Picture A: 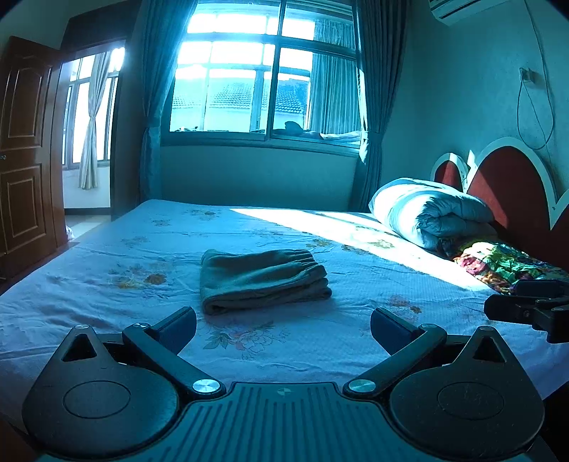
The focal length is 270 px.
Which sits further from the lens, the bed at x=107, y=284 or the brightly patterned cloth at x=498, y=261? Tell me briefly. The brightly patterned cloth, I'd say.
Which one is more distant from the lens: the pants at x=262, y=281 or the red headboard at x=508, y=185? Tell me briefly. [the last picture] I'd go with the red headboard.
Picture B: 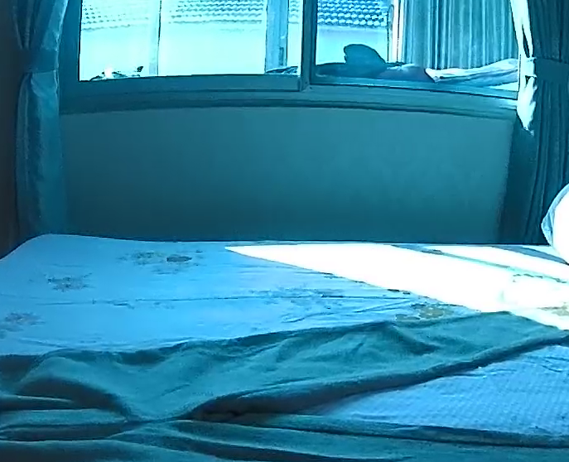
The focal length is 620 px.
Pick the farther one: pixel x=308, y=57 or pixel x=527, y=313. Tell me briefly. My answer is pixel x=308, y=57.
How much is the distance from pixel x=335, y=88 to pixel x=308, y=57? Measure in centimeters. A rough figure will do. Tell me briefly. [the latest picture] About 15 cm, straight-line.
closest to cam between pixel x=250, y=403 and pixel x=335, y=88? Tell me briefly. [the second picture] Pixel x=250, y=403, I think.
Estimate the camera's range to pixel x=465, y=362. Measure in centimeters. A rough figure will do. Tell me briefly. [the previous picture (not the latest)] Maybe 6 cm.
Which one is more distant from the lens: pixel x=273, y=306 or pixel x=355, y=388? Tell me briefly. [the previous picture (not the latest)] I think pixel x=273, y=306.
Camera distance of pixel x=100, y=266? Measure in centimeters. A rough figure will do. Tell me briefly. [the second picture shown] It's about 133 cm away.
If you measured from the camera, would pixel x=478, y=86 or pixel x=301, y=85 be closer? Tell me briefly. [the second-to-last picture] pixel x=478, y=86
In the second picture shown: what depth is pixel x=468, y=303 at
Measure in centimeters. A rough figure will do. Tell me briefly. 106 cm or so.
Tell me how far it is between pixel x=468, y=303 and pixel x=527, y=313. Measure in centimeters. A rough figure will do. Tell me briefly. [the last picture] Roughly 11 cm in a straight line.
